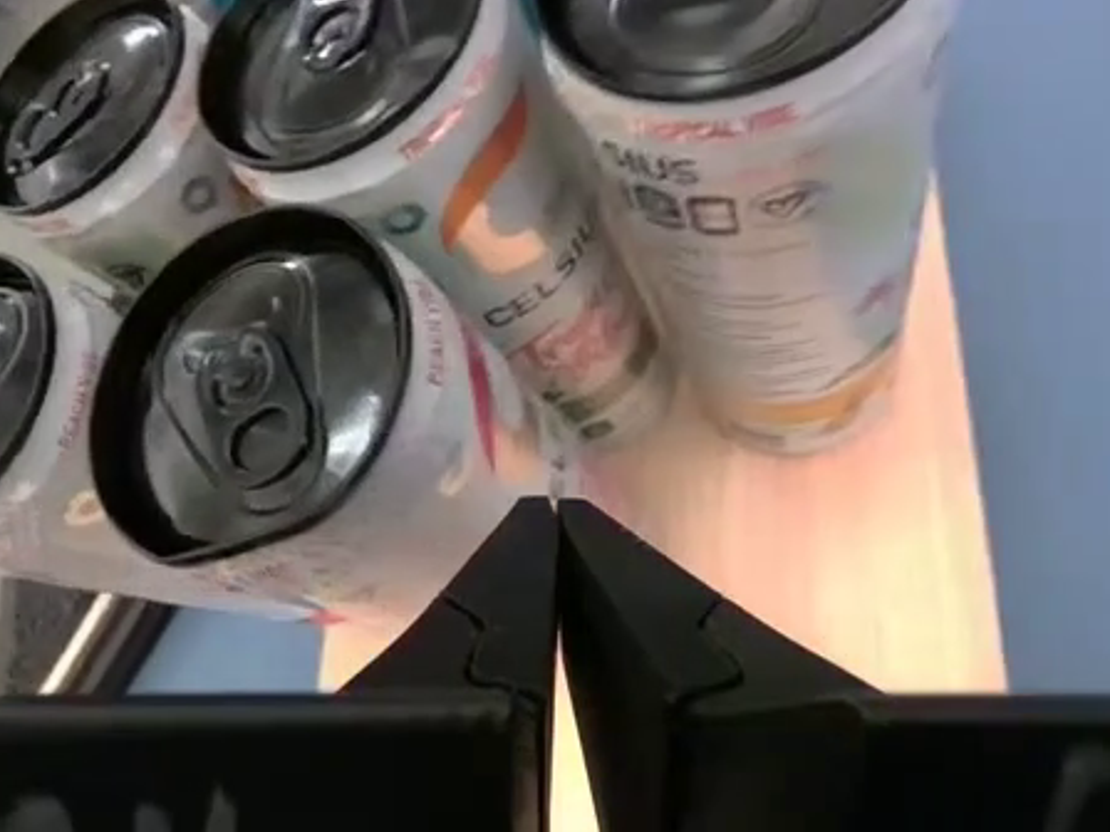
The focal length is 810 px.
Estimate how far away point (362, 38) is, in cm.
13.2
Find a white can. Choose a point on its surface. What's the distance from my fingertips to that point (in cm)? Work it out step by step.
Where the fingertips would meet: at (550, 533), depth ≈ 11.0 cm
White can: at (97, 162), depth ≈ 14.6 cm
Forward = object depth − fingertip depth = 14.6 − 11.0 = 3.6 cm
Right of the fingertips ≈ -7.9 cm
Down from the fingertips ≈ -6.1 cm
Distance = √(forward² + right² + down²) = √(3.6² + (-7.9)² + (-6.1)²) = 10.6 cm
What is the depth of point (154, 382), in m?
0.127
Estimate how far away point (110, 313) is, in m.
0.137
